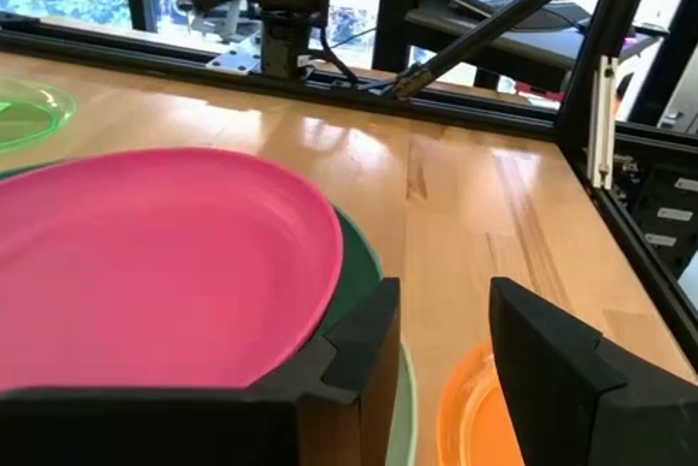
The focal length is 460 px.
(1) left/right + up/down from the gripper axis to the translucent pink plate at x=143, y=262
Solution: Shift 14.1 centimeters left and 4.6 centimeters down.
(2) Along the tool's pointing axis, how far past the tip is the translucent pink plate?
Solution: Roughly 11.2 centimeters.
